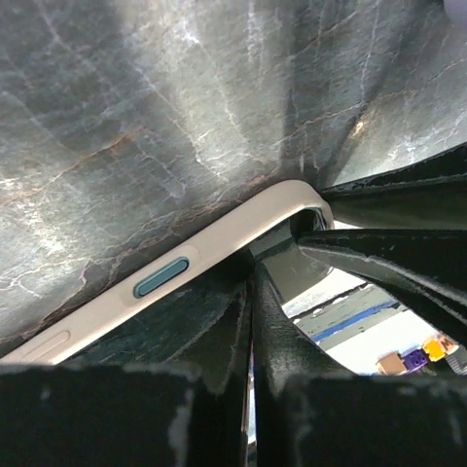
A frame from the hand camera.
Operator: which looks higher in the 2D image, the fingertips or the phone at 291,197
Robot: the phone at 291,197
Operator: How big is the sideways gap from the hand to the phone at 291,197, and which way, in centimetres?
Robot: 1.2 centimetres right
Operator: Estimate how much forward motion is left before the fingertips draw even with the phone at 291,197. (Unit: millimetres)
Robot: 7 millimetres
